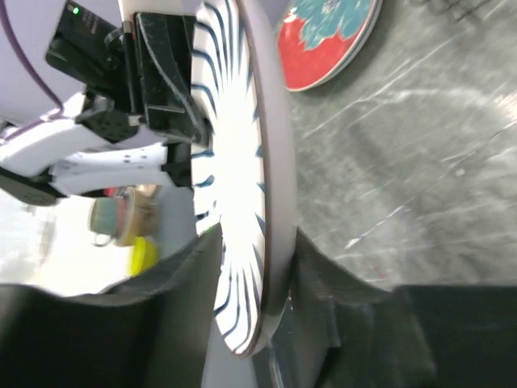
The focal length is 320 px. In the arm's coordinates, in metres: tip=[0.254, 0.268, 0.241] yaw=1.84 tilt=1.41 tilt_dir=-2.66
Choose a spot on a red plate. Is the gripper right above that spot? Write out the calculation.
Red plate: at (321, 32)
Where the gripper would land: (464, 280)
Gap right in the picture ≈ -0.102 m
Gap up in the picture ≈ 0.388 m
Picture right, in the arm's axes = (cos(yaw), sin(yaw)) = (cos(1.84), sin(1.84)) = (-0.266, 0.964)
Picture up, in the arm's axes = (-sin(yaw), cos(yaw)) = (-0.964, -0.266)
Move = gap right × picture right + gap up × picture up = -0.102 × (-0.266, 0.964) + 0.388 × (-0.964, -0.266) = (-0.347, -0.202) m
Goal = tip + move = (0.254, 0.268) + (-0.347, -0.202) = (-0.093, 0.066) m
Distance to move = √((-0.347)² + (-0.202)²) = 0.402 m
Lined up (within 0.02 m)? 0.402 ≥ 0.02, so no
